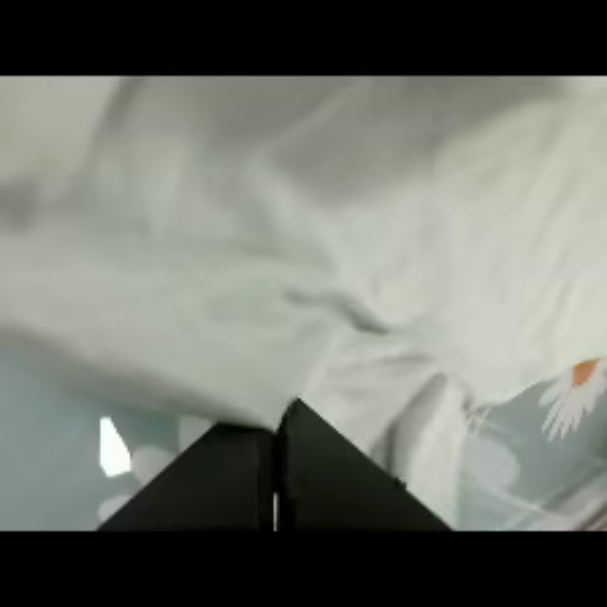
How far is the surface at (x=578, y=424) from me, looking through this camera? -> around 0.488 m
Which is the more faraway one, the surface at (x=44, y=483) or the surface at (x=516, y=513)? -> the surface at (x=516, y=513)
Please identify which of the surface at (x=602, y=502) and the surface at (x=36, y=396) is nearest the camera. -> the surface at (x=36, y=396)
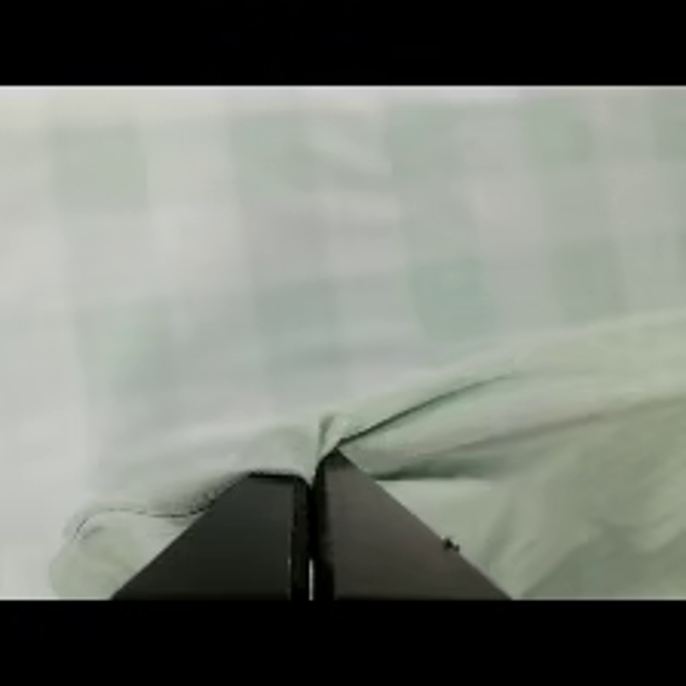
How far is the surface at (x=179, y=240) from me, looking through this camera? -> around 0.331 m
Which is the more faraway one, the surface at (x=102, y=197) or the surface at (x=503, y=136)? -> the surface at (x=503, y=136)
